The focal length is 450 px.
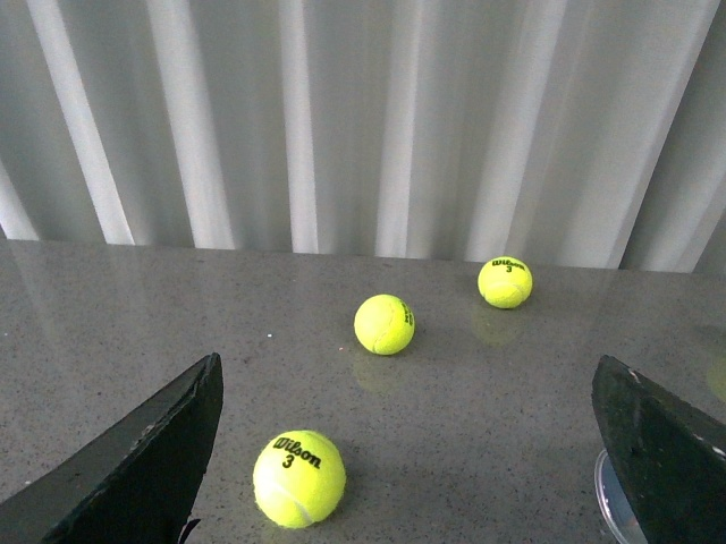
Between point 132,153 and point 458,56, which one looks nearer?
point 458,56

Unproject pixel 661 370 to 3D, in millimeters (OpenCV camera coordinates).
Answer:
(346, 106, 519)

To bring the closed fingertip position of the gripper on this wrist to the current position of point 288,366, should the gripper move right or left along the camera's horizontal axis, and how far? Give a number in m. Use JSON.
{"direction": "left", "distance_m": 0.089}

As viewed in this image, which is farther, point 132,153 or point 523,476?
point 132,153

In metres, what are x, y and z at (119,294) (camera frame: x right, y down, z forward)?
(-0.320, 0.020, 0.592)

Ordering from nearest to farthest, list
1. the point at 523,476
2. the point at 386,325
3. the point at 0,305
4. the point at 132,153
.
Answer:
the point at 523,476 < the point at 386,325 < the point at 0,305 < the point at 132,153

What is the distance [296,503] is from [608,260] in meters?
0.617

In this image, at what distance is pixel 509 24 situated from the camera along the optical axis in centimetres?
54.8

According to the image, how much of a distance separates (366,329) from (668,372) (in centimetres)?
35.3

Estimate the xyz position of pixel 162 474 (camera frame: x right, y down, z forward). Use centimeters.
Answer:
(-3.3, 3.3, 7.5)

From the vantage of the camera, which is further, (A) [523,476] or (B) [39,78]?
(B) [39,78]

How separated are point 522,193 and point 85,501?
2.184ft

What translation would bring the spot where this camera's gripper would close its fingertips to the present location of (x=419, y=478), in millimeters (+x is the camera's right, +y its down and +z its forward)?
(39, 148, 279)

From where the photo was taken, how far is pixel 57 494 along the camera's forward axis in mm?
61

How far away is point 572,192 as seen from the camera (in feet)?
2.197

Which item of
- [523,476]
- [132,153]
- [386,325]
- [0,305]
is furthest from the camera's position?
[132,153]

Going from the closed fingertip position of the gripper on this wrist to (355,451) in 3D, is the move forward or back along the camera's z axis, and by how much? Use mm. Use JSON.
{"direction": "forward", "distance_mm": 299}

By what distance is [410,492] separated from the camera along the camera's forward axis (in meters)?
0.369

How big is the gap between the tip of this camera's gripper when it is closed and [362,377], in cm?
38.8

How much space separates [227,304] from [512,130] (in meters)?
0.443

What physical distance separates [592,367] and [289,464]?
1.225 ft

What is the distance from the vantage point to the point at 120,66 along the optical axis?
590mm

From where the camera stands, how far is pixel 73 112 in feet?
1.962

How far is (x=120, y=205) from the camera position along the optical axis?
67.0cm

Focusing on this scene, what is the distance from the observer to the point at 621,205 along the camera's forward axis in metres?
0.655

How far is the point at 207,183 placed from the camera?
65.4cm

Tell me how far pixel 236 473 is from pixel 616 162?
2.022 ft
